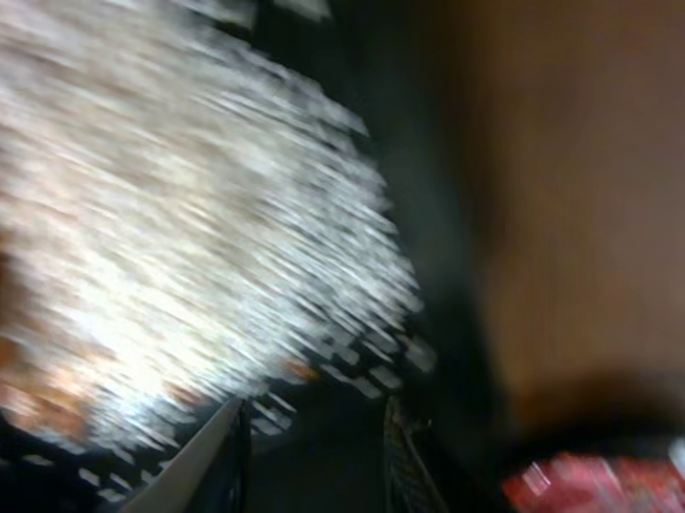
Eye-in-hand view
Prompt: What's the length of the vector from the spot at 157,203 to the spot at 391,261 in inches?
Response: Looks like 3.1 inches.

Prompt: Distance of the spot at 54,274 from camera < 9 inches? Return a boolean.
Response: true

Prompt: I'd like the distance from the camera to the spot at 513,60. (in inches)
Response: 5.5 inches.

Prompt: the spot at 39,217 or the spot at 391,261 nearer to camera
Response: The nearer one is the spot at 39,217.

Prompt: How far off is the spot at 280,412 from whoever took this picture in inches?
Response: 7.2 inches.

